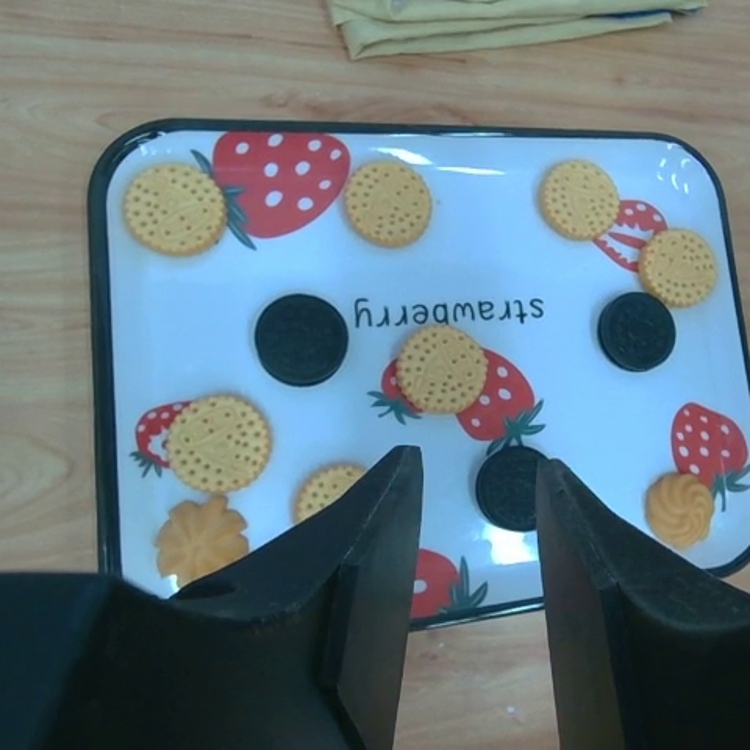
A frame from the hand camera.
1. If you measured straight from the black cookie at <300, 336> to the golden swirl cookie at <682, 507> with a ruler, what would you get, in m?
About 0.228 m.
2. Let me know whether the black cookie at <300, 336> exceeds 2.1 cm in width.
Yes.
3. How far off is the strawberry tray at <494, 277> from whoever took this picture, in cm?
About 38.3 cm.
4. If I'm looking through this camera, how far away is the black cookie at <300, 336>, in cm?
About 34.6 cm.
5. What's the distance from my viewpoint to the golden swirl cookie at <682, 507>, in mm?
About 378 mm.
